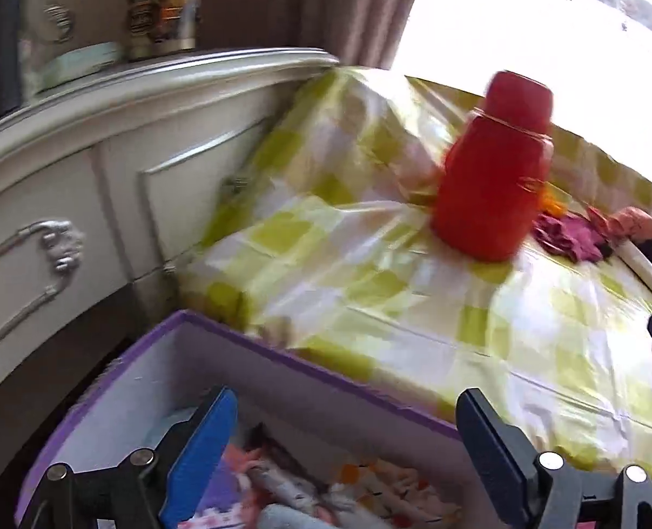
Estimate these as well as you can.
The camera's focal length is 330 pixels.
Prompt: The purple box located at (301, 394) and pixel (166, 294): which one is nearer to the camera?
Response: That's the purple box located at (301, 394).

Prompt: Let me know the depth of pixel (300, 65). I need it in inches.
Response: The camera is 14.5 in from pixel (300, 65).

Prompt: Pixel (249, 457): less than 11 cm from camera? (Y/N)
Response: N

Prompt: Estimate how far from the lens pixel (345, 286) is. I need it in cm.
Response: Roughly 30.9 cm from the viewpoint.

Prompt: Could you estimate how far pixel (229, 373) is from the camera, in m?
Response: Looks like 0.290 m.

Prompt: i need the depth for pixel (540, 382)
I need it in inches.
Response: 9.4 in or so.

